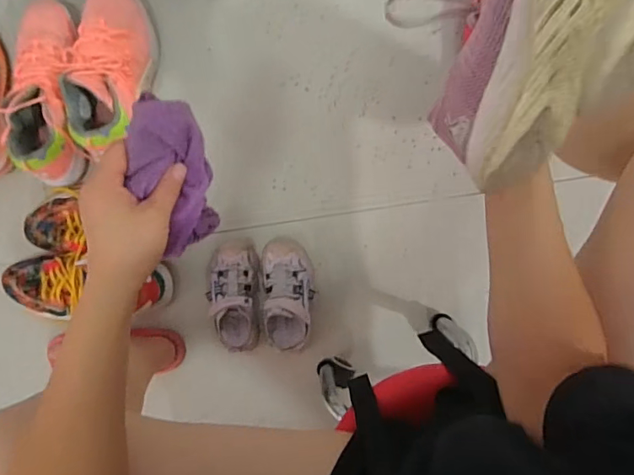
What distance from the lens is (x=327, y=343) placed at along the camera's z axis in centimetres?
87.0

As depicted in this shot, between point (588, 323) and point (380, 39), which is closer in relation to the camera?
point (588, 323)

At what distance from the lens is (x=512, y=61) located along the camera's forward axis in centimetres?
34.4

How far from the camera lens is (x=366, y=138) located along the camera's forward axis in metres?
0.879

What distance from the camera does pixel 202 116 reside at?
857 mm

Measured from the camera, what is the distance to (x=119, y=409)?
1.221ft

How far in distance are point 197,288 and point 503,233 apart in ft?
1.973

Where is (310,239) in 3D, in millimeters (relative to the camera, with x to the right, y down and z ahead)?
(-15, 8, 881)

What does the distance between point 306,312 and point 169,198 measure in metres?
0.453

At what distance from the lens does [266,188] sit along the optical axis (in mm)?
873

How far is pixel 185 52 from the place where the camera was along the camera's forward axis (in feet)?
2.835

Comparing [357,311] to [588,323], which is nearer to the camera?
[588,323]

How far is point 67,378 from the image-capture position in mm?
349

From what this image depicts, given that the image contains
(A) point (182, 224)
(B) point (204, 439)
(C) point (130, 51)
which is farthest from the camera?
(C) point (130, 51)

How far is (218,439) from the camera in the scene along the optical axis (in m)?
0.470

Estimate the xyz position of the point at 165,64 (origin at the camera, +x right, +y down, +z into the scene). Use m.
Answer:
(-0.272, -0.304, 0.859)

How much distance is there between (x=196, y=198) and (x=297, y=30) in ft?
1.819

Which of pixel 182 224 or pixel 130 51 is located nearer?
pixel 182 224

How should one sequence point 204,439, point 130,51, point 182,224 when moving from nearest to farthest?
point 182,224
point 204,439
point 130,51

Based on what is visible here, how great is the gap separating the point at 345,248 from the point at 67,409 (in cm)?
60.3

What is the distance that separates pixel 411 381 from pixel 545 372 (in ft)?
0.698

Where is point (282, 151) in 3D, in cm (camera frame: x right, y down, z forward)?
(-6.5, -15.3, 87.6)

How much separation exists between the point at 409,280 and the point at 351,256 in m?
0.116
